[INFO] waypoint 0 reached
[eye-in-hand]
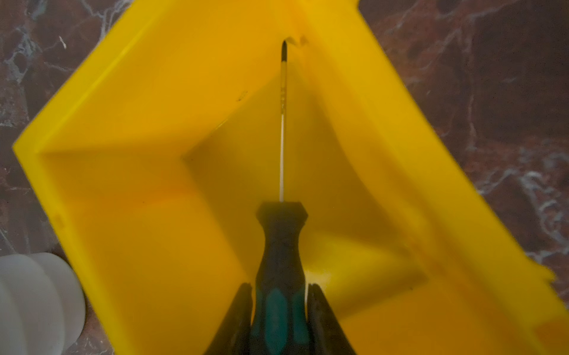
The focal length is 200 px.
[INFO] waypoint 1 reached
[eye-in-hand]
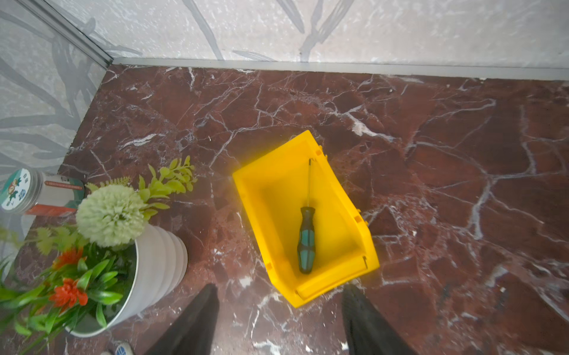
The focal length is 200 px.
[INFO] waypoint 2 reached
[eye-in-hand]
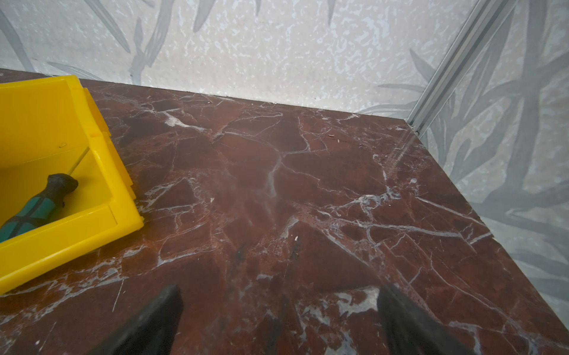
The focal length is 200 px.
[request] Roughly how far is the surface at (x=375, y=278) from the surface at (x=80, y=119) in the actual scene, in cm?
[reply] About 30.0 cm
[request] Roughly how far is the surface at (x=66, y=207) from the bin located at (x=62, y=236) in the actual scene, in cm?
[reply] About 7.3 cm
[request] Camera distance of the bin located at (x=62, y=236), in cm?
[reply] About 14.6 cm
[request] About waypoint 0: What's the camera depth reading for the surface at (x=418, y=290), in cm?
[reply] About 10.8 cm
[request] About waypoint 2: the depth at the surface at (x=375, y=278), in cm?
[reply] About 19.4 cm
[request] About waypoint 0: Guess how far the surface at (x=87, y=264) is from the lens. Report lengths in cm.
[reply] About 7.2 cm
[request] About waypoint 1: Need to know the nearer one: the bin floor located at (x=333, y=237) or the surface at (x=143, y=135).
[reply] The bin floor located at (x=333, y=237)
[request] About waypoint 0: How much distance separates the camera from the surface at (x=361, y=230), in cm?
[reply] About 11.7 cm
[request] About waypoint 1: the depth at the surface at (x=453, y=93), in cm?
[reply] About 30.7 cm
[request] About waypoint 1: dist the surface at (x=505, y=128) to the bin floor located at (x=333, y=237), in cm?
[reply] About 27.9 cm
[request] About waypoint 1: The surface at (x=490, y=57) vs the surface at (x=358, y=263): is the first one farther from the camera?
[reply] Yep
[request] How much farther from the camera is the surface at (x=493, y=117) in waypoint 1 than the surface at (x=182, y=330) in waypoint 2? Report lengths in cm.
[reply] 13.7 cm
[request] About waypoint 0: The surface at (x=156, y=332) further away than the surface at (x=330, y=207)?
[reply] Nope
